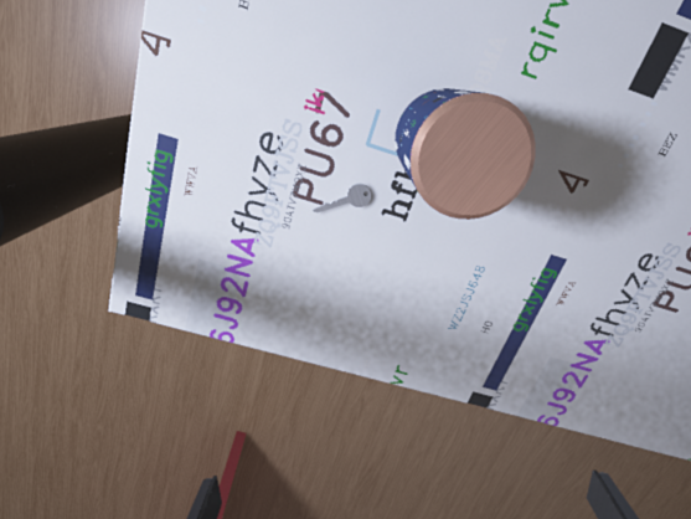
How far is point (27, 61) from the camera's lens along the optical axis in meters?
1.115

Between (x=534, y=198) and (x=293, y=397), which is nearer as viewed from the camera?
(x=534, y=198)

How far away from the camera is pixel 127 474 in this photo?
160.9 centimetres

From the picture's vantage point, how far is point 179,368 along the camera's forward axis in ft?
4.723

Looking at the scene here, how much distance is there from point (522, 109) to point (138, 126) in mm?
306

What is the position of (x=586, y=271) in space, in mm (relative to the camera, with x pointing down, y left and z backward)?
(11, -220, -412)

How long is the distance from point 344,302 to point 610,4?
0.312m

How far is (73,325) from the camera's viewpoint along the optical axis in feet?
4.544

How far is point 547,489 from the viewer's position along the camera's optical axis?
5.340 ft

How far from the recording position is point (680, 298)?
0.421 metres

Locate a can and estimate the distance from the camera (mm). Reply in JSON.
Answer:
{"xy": [465, 150], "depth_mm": 265}

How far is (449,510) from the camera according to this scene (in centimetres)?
166.9

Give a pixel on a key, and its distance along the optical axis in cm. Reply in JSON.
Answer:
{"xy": [351, 198], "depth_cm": 38.4}

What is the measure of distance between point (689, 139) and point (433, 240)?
0.720ft

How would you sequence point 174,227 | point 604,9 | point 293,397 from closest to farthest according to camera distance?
point 604,9
point 174,227
point 293,397

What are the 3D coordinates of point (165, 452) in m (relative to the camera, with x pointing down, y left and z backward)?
(0.671, 0.625, -1.570)

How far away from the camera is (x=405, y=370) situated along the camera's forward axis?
0.453 meters

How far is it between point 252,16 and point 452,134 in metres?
0.184

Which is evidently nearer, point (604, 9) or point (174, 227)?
point (604, 9)
